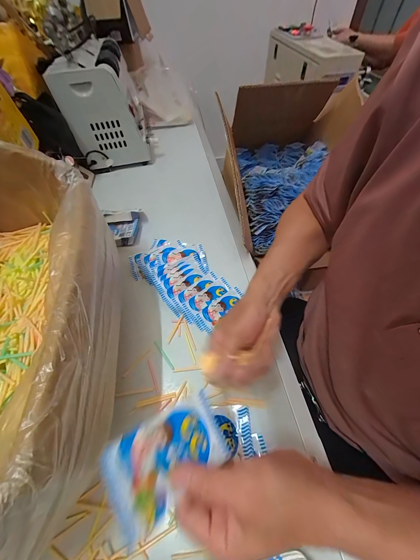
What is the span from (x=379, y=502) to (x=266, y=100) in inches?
29.10

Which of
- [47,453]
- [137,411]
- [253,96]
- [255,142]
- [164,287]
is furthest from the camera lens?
[255,142]

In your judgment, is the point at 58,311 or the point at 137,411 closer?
the point at 58,311

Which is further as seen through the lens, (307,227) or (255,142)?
(255,142)

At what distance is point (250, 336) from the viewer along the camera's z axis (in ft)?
0.906

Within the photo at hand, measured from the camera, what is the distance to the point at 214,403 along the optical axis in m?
0.333

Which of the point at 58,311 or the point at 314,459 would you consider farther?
the point at 314,459

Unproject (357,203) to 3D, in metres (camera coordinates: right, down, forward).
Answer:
(0.150, -0.078, 0.226)

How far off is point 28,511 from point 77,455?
5.5cm

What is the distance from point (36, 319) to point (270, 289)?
31.9 centimetres

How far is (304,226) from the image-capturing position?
1.149 feet

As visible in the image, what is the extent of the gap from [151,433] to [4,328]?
0.846ft

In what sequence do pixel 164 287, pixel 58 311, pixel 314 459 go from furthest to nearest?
pixel 164 287 > pixel 314 459 > pixel 58 311

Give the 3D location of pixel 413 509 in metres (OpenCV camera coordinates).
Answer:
(0.168, 0.190, 0.184)

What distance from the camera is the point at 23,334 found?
0.966 feet

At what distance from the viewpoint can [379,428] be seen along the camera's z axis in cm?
25.4

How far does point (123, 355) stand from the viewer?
0.392 m

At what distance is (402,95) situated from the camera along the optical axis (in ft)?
0.574

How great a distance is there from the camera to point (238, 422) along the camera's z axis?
318 millimetres

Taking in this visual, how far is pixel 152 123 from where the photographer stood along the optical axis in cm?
95.5

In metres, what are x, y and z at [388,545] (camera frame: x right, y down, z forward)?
(0.127, 0.190, 0.159)

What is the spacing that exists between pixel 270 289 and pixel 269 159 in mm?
596

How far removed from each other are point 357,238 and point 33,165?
1.416ft
